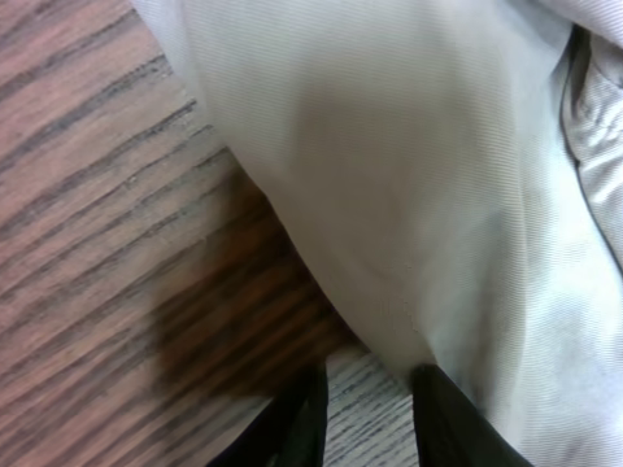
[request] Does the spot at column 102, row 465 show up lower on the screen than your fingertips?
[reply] yes
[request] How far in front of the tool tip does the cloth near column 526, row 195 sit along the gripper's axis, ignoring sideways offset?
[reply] 0.8 centimetres
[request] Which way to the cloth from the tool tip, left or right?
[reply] right
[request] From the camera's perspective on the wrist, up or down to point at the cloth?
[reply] up
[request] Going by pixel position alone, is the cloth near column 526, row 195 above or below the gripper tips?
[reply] above
